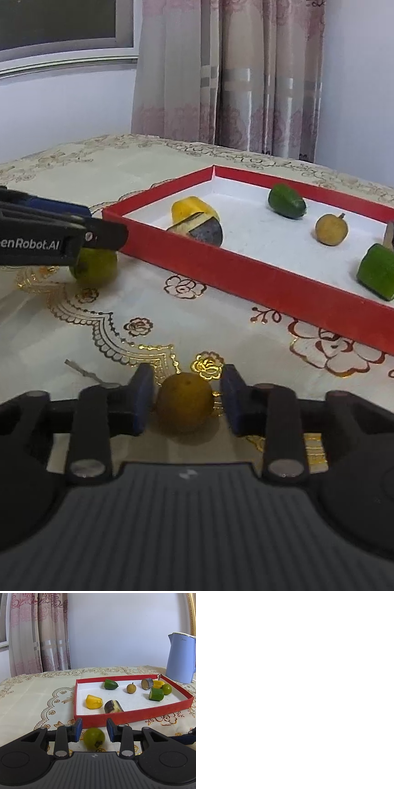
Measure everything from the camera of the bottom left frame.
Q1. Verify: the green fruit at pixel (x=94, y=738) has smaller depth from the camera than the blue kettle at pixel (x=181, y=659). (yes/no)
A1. yes

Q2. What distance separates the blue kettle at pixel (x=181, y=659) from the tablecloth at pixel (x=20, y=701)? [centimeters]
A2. roughly 65.7 centimetres

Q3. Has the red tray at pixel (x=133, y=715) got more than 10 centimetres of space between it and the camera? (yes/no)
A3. yes

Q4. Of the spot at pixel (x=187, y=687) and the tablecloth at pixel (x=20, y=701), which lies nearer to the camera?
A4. the tablecloth at pixel (x=20, y=701)

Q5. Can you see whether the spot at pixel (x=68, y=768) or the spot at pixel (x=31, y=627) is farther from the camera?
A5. the spot at pixel (x=31, y=627)

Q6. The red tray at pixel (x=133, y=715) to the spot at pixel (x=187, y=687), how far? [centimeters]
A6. roughly 37.2 centimetres

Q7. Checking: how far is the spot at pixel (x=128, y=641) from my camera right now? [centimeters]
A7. roughly 102.7 centimetres

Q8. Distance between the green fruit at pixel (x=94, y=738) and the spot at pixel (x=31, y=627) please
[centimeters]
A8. roughly 86.0 centimetres

